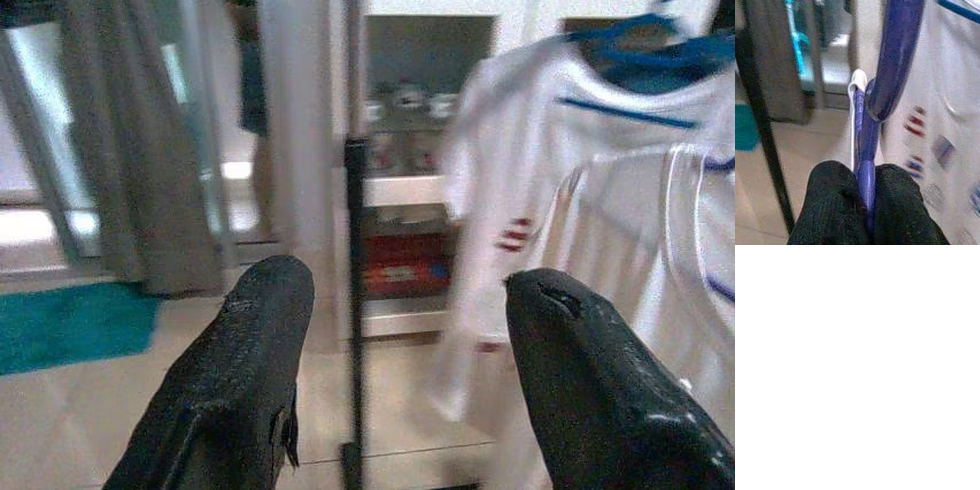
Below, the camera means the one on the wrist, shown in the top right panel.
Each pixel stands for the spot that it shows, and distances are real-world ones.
How far off is point (941, 145) from point (977, 226)? No need to be exact.
Answer:
4 in
Estimate the distance between the camera and point (977, 226). No need to be exact.
Answer:
15 in
What is the depth value of point (898, 133)? No need to be exact.
Answer:
19 in
